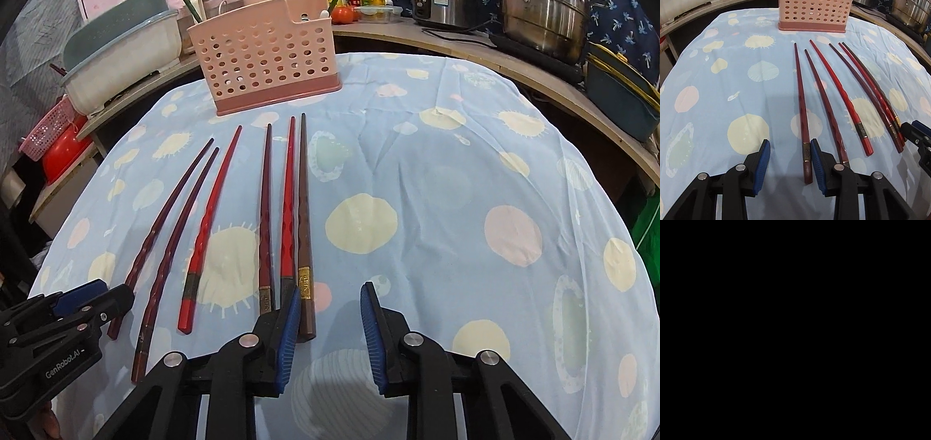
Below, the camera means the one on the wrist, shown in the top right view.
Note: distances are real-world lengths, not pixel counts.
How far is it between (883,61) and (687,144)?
38.5 cm

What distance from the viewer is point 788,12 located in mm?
252

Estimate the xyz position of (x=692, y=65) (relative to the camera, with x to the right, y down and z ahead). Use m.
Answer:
(-0.198, -0.086, 0.191)

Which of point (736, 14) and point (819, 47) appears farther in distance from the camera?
point (736, 14)

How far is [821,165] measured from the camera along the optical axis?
0.08 m

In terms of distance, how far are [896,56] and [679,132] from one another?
0.48m

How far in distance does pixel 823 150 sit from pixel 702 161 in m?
0.13

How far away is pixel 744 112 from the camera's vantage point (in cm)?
14.7

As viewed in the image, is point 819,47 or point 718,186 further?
point 819,47

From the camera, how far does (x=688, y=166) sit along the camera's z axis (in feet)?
0.32

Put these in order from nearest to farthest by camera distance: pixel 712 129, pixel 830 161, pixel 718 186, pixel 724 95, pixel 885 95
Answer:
pixel 718 186 < pixel 830 161 < pixel 712 129 < pixel 724 95 < pixel 885 95

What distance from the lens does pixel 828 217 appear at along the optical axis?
0.291ft

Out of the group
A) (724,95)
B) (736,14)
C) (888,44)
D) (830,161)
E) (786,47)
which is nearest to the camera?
(830,161)

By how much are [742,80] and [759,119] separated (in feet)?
0.24

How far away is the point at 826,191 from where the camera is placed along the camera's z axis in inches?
2.57

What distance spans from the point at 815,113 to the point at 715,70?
174mm

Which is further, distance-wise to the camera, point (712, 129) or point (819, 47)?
point (819, 47)

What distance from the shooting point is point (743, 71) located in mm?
188

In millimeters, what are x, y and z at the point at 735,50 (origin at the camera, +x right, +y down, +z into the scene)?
(-115, -116, 221)

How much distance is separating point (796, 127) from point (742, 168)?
79mm

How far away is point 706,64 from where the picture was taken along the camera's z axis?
0.636 feet

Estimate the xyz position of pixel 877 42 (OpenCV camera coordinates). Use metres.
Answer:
(0.248, -0.202, 0.304)

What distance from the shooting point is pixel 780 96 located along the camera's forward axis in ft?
0.54
